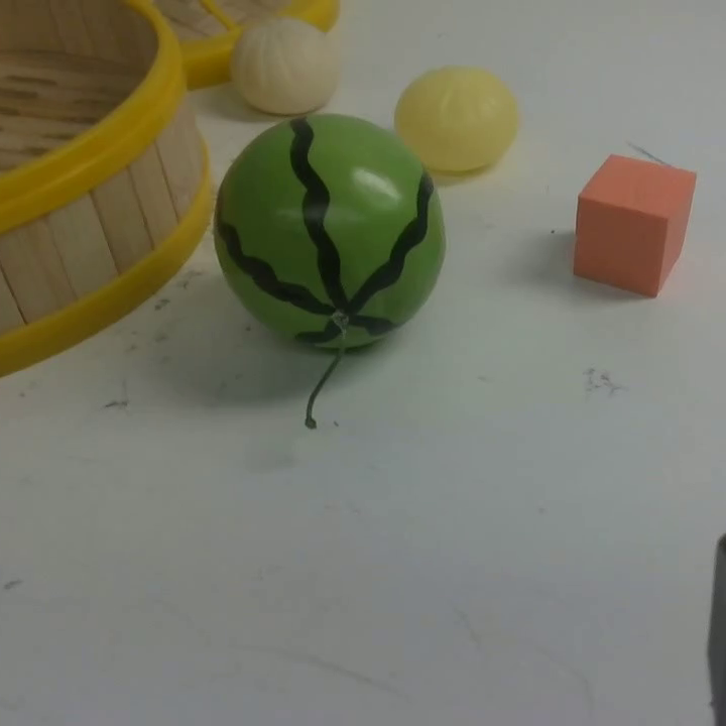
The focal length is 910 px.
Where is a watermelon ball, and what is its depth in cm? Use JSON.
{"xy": [328, 231], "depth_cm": 27.6}
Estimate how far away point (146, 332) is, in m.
0.333
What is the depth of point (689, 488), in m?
0.280
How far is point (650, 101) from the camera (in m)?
0.458
